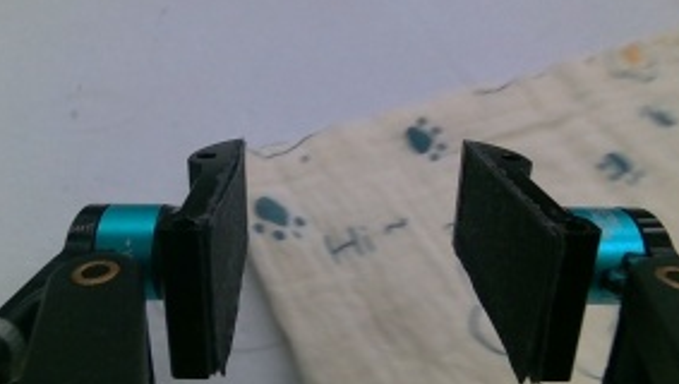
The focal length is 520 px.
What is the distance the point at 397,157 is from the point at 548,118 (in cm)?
7.3

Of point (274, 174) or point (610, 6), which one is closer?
point (274, 174)

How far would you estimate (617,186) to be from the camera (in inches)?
7.89

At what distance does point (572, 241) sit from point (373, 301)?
3.35 inches

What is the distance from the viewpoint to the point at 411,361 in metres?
0.143

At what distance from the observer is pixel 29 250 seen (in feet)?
0.441

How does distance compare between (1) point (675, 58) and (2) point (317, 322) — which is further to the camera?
(1) point (675, 58)

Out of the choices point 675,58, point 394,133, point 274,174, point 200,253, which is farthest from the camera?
point 675,58

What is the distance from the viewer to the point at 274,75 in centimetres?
19.2

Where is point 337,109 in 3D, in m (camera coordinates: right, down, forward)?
(-0.001, -0.031, 0.190)

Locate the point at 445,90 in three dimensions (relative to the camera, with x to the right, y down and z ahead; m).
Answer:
(0.042, -0.041, 0.210)

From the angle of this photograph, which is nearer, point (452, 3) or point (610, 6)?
point (452, 3)

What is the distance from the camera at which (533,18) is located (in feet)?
0.837

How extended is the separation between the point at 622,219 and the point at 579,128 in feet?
0.489

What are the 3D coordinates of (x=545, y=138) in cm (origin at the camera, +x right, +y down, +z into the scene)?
(7.9, -2.1, 20.6)

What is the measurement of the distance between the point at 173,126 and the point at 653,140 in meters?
0.191

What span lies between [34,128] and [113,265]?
0.374 ft

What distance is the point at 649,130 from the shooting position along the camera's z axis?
0.734 feet

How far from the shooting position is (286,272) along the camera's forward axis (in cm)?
14.9

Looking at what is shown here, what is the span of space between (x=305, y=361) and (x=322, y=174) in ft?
0.200

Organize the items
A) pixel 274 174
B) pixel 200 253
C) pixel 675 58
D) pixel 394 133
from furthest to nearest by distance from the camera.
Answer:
pixel 675 58
pixel 394 133
pixel 274 174
pixel 200 253

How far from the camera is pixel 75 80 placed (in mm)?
170

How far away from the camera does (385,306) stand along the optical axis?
15.0 cm
